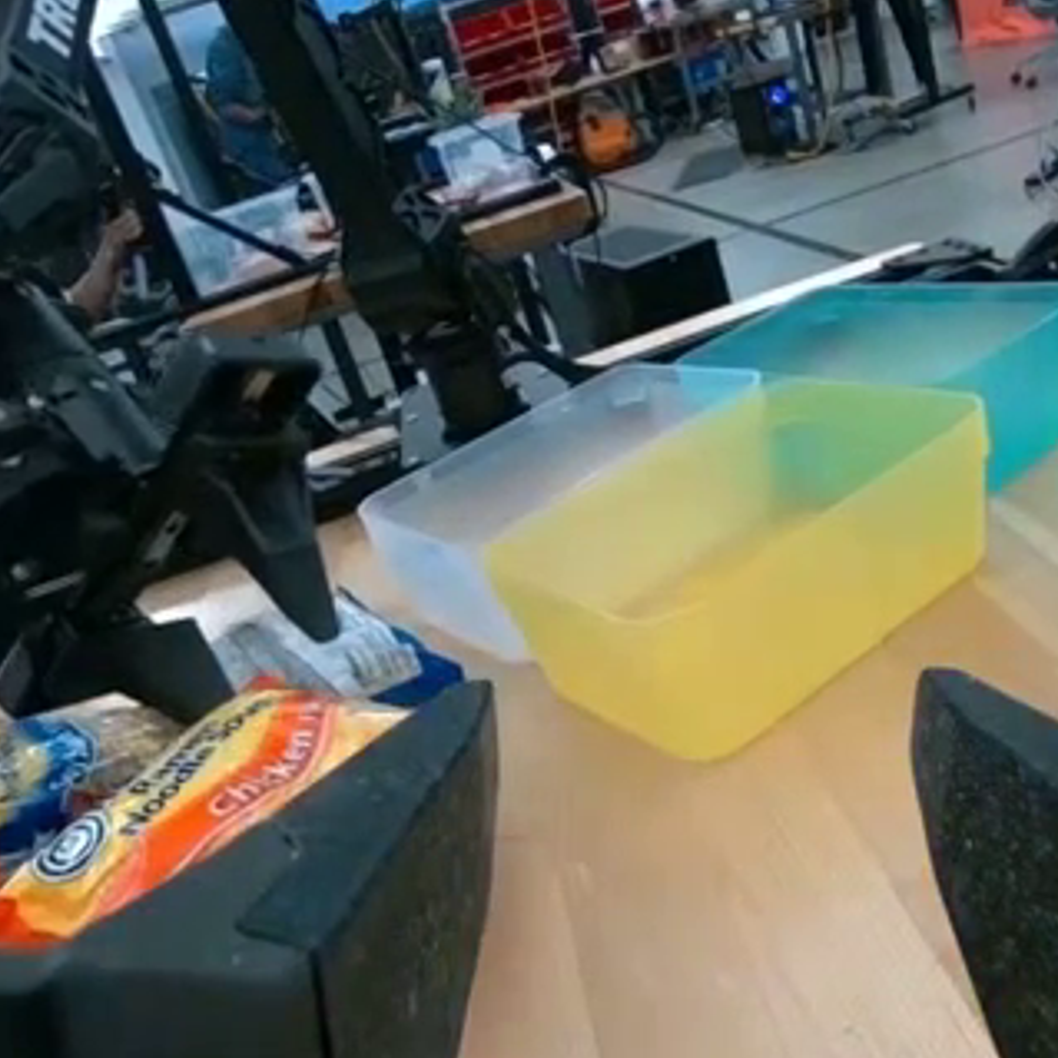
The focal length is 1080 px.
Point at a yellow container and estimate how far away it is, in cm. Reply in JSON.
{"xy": [694, 638], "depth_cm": 35.8}
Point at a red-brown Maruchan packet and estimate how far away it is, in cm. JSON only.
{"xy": [260, 751], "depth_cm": 34.6}
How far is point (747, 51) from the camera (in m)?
5.214
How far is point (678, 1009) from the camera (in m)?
0.296
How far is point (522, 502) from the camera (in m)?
0.599
